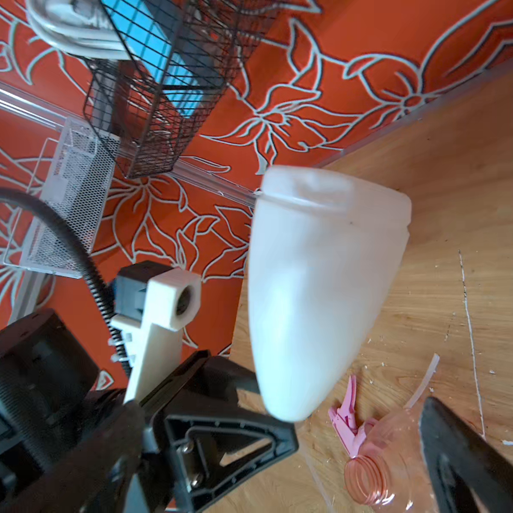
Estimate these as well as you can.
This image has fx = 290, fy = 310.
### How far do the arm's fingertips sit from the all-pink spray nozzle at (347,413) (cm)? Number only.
32.0

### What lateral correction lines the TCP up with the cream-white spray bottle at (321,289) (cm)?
1.6 right

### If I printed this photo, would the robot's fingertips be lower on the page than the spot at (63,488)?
no

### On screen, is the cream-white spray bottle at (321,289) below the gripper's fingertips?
no

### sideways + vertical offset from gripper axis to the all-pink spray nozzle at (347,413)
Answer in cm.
8.1 right; 25.1 down

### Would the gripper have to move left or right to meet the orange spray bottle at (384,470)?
right

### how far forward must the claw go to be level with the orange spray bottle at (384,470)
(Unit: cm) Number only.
5.8

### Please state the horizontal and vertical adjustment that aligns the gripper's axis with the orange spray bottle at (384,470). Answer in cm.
7.2 right; 13.9 down

